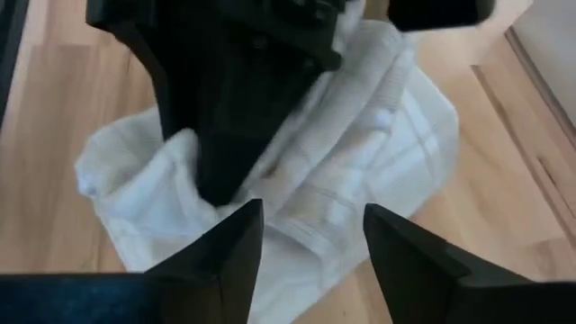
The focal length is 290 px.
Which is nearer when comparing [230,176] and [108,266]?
[230,176]

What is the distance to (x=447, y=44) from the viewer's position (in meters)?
0.29

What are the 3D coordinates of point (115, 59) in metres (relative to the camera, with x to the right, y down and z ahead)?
(-0.121, -0.073, 0.203)

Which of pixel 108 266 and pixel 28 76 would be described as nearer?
pixel 108 266

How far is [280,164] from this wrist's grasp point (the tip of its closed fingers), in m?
0.03

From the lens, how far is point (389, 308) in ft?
0.28

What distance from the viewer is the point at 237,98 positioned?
3.97 inches

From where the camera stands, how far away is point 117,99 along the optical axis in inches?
7.52

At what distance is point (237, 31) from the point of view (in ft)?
0.29

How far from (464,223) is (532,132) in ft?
0.42

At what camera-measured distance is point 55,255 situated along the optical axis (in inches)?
5.75

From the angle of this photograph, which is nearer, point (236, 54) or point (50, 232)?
point (236, 54)

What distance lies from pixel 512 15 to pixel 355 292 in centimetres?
36.8

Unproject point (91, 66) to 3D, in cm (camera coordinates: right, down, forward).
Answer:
(-13.5, -6.7, 19.7)

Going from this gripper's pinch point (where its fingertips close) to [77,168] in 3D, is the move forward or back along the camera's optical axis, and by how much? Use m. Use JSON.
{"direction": "forward", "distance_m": 0.035}

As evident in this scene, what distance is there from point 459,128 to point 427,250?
0.676ft

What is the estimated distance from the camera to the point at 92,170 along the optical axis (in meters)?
0.14

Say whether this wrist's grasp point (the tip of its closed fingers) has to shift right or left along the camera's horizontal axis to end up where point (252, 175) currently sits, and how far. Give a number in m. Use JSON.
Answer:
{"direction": "left", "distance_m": 0.026}

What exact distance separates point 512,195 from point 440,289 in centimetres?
20.5

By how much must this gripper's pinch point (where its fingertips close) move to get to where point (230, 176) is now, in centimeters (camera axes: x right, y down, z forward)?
(-3.3, -1.3, 0.6)

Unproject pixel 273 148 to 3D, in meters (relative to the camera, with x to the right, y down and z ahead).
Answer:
(-0.007, -0.006, 0.128)

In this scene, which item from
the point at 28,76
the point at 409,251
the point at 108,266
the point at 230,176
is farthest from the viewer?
the point at 28,76

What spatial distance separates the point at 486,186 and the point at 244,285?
212mm

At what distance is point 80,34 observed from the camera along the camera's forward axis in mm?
206

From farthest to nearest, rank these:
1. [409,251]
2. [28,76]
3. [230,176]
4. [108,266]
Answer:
[28,76] > [108,266] > [230,176] > [409,251]

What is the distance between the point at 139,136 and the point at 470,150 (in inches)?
9.22

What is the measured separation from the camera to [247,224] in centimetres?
8.3
